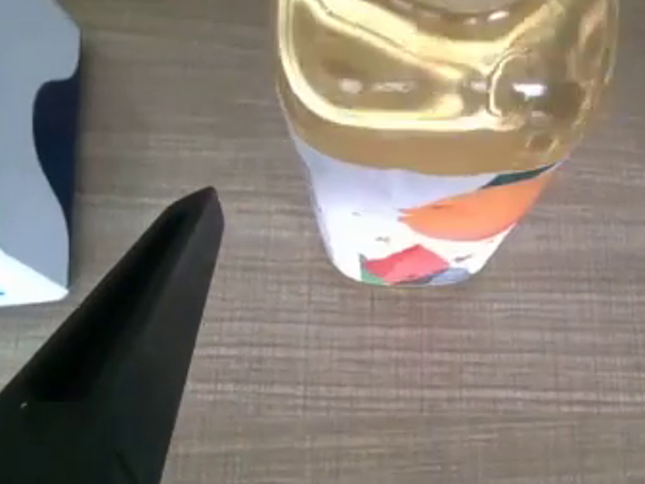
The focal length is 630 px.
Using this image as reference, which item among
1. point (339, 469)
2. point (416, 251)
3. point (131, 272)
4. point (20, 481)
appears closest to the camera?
point (20, 481)

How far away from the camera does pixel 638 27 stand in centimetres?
24.9

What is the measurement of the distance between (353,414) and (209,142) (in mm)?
115

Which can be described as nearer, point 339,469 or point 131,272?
point 131,272

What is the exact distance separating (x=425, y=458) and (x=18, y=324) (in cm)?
14.7

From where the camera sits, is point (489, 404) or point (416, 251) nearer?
point (416, 251)

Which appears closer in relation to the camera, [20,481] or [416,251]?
[20,481]

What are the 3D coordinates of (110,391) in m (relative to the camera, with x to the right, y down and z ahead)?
(-0.025, 0.018, 0.079)

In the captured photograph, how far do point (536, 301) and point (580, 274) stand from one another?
0.020m

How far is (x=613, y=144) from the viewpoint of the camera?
0.770ft

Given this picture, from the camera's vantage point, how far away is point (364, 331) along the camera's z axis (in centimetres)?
22.2

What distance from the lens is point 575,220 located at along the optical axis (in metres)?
0.227

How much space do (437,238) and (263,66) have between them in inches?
5.45

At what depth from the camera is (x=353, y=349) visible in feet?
0.723

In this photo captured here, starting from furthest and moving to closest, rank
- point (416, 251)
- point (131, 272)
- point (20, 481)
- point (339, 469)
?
point (339, 469)
point (416, 251)
point (131, 272)
point (20, 481)

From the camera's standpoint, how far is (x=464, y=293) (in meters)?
0.223

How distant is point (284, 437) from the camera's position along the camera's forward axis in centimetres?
21.4

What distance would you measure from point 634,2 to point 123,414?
0.873ft

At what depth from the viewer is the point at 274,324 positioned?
0.225m

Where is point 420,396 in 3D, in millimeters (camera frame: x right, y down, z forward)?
(35, 54, 214)

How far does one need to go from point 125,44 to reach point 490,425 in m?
0.202

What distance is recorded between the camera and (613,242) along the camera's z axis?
224 mm

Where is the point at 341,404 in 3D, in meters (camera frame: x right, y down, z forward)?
(0.008, 0.056, 0.216)
